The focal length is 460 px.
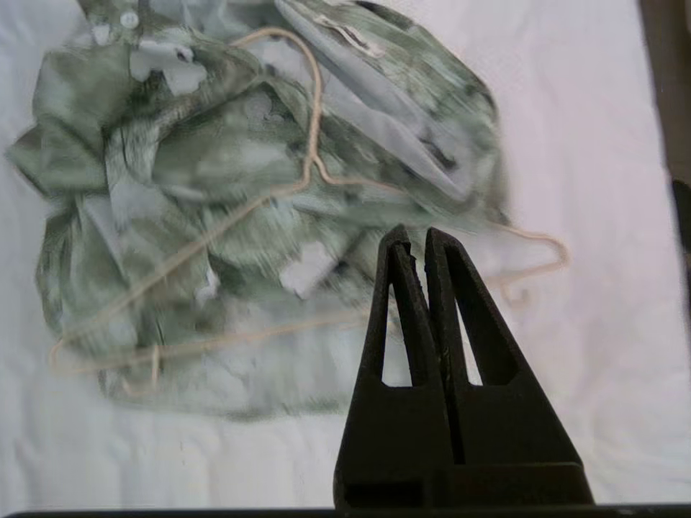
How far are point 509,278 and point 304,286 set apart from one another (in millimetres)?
168

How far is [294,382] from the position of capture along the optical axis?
0.358 m

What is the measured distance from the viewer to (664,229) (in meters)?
0.388

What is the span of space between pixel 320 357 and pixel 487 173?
18.4 centimetres

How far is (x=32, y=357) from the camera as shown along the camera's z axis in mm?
358

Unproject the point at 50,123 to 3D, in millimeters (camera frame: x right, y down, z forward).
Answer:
(-169, -78, 281)

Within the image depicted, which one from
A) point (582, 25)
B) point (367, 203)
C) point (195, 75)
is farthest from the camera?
point (582, 25)

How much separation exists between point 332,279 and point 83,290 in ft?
0.561

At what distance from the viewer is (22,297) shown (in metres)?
0.364

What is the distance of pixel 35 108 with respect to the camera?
0.285 metres

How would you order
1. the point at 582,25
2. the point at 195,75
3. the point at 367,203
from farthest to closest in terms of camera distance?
the point at 582,25 → the point at 367,203 → the point at 195,75

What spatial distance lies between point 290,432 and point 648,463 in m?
0.297

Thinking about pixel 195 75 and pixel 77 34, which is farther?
pixel 77 34

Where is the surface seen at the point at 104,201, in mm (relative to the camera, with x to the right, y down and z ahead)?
(-156, -38, 314)

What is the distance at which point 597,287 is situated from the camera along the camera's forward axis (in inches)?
14.71

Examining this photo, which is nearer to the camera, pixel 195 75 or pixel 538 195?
pixel 195 75

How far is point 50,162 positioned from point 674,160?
117.1cm

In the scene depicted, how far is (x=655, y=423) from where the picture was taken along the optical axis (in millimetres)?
368

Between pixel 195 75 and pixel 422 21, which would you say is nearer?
pixel 195 75

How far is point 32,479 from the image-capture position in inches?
13.65

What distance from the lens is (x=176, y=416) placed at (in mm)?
356

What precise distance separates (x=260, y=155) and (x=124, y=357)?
0.172 metres

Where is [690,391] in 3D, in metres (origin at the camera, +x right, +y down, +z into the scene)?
(0.308, 0.118, 0.383)
